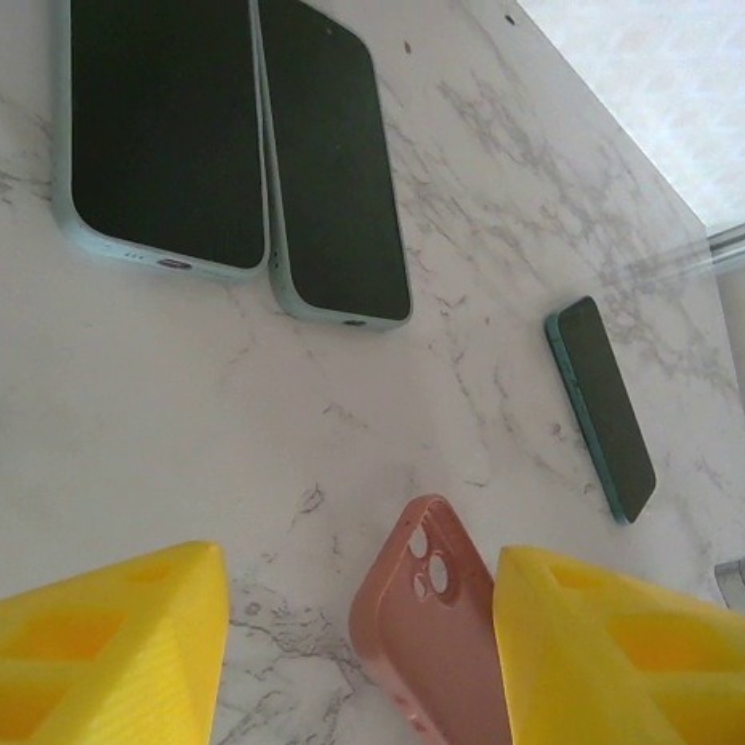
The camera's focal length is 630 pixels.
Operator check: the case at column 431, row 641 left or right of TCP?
To center on the case at column 431, row 641, the arm must translate right.
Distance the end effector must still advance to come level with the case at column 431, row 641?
Looking down the gripper's axis, the fingertips are behind the case at column 431, row 641 by 8.1 centimetres.
